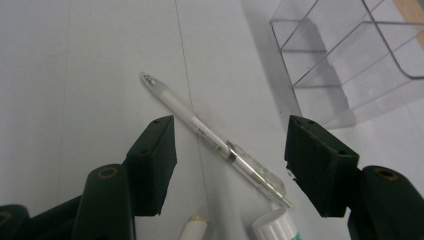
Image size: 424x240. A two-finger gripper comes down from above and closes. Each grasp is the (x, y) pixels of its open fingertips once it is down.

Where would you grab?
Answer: [[194, 154], [221, 121]]

